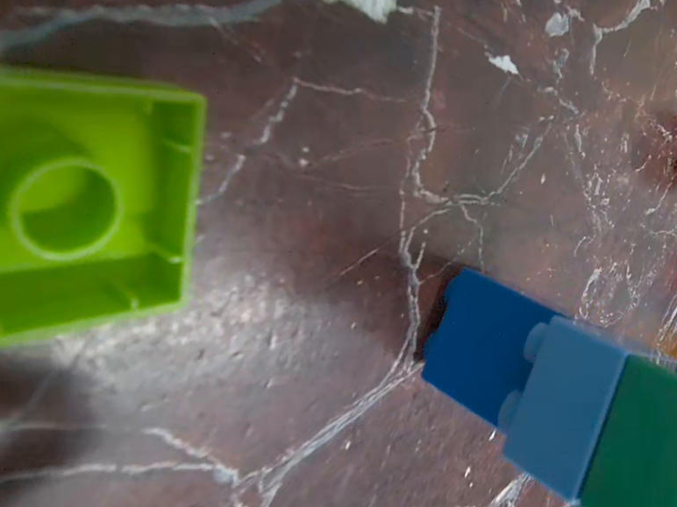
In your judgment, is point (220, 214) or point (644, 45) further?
point (644, 45)

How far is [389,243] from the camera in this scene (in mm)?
150

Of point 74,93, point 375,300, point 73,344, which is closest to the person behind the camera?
point 74,93

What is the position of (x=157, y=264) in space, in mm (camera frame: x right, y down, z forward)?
(-26, 1, 101)

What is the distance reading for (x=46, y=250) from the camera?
0.295 ft

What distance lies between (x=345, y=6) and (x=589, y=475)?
0.103 meters

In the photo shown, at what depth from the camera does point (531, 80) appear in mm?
166

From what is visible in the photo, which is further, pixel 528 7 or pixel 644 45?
pixel 644 45

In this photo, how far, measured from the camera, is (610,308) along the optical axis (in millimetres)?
264

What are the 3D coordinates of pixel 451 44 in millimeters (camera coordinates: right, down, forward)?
(28, -48, 140)

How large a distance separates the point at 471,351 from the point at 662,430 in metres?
0.058

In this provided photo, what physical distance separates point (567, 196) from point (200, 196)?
13.8cm

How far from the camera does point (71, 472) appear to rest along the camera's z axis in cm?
11.9

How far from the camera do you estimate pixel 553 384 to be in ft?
0.407

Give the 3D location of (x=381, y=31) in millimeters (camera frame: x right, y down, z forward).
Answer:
(10, -45, 126)

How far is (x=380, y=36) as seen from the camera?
0.127 m

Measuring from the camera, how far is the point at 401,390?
173mm

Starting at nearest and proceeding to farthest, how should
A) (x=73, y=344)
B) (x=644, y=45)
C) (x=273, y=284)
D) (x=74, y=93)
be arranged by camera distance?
(x=74, y=93) → (x=73, y=344) → (x=273, y=284) → (x=644, y=45)

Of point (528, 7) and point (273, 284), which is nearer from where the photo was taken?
point (273, 284)

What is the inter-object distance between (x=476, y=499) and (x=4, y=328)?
185mm

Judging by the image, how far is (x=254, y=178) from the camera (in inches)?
4.74

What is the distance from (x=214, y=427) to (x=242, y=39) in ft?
0.241

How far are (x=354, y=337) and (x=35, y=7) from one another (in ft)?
0.301
